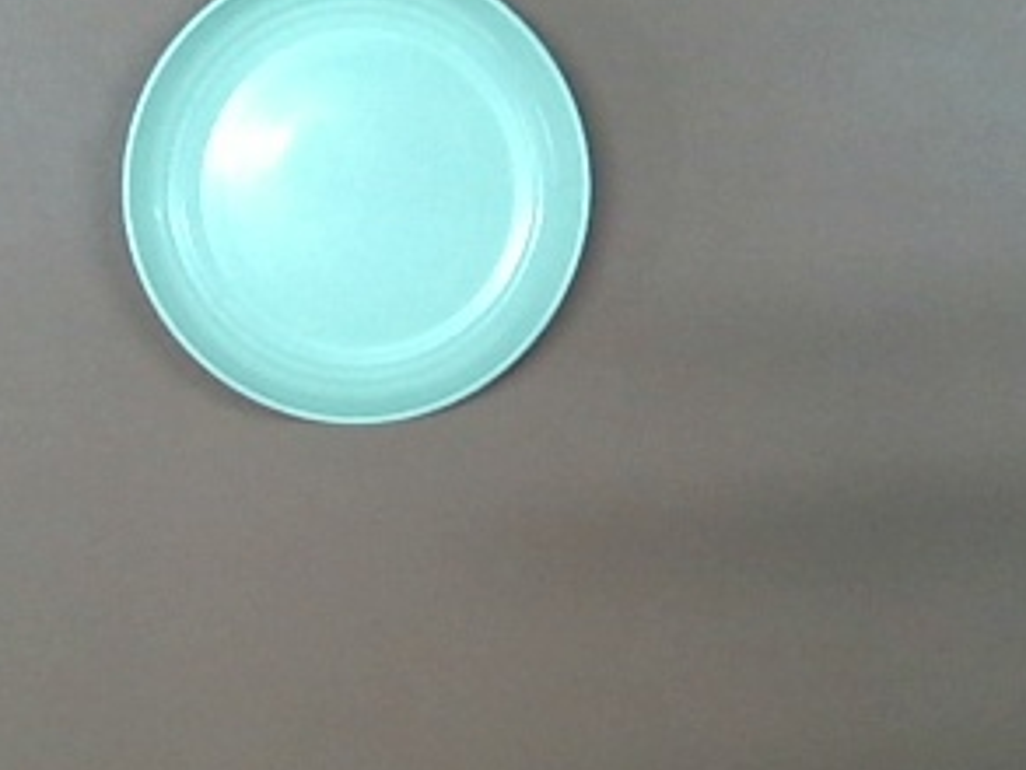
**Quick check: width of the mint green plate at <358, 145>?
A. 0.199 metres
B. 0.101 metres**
A

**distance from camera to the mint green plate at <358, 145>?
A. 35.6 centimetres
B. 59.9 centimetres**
B

